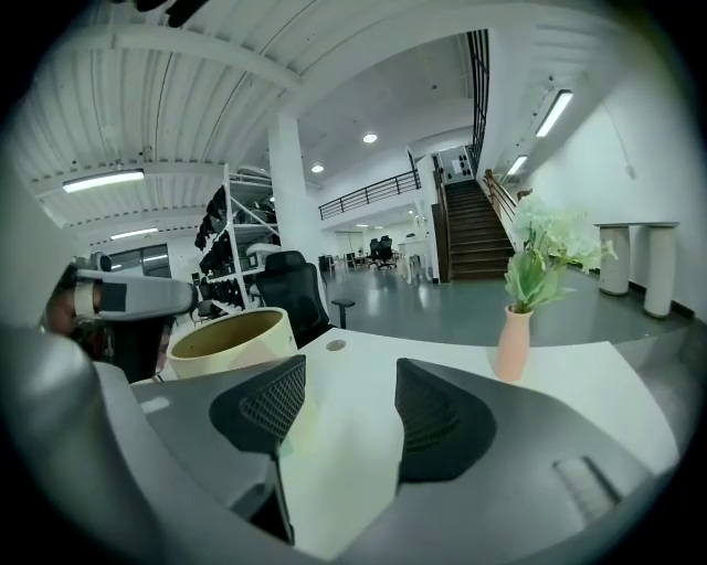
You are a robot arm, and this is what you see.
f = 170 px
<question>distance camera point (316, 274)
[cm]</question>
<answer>143.0 centimeters, roughly.</answer>
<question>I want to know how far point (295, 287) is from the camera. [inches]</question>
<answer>Somewhere near 52.0 inches.</answer>
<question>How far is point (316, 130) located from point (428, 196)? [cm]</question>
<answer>About 465.4 centimeters, straight-line.</answer>
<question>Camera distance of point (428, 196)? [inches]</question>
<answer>It's 96.2 inches away.</answer>
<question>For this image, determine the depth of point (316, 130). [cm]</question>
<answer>Approximately 438.1 centimeters.</answer>
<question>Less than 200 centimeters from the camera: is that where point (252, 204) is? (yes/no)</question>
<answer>yes</answer>
